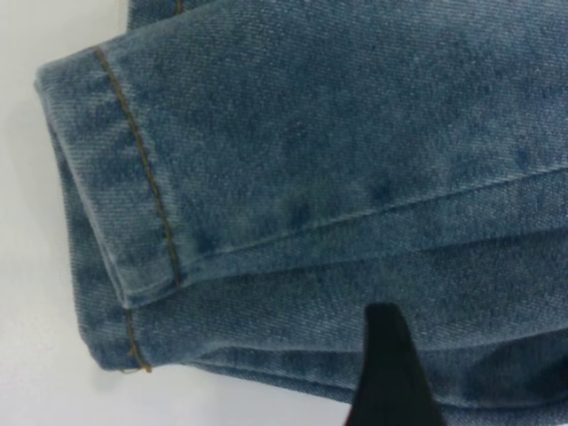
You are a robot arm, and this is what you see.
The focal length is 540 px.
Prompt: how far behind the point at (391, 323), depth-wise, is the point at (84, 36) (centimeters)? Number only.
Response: 5.4

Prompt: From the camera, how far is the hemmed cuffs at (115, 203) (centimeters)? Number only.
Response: 14.5

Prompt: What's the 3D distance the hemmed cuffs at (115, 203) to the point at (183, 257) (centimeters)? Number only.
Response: 2.3

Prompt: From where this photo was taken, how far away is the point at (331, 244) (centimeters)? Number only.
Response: 14.0

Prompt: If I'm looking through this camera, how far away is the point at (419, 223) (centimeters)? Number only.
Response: 13.7

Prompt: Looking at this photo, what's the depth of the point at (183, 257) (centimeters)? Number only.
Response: 14.4

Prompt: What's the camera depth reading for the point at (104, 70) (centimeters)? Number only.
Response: 14.3

